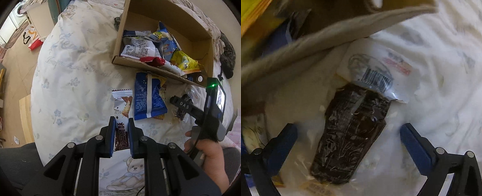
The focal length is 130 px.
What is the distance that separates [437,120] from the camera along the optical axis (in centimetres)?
11.2

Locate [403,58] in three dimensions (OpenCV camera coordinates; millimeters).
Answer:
(43, -38, 116)

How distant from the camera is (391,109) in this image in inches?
4.41

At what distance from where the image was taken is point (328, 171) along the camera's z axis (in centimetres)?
9.3

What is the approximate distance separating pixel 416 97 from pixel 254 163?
0.140m

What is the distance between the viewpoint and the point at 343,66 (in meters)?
0.109

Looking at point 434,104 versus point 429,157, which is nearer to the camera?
point 429,157

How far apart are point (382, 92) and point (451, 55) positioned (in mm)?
103

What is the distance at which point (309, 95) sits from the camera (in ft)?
0.358

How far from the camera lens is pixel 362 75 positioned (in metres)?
0.108

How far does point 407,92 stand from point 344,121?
0.211 feet

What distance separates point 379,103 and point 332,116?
39mm

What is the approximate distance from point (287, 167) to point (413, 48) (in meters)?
0.179

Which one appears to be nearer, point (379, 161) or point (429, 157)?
point (429, 157)

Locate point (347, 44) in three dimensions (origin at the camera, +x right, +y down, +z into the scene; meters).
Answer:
(-0.013, -0.051, 0.113)

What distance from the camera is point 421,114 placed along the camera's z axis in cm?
11.3

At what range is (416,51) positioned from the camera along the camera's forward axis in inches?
4.52

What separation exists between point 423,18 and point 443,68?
0.216 feet

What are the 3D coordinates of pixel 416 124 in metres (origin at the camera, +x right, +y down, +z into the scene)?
(0.054, 0.026, 0.112)

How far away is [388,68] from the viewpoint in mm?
113
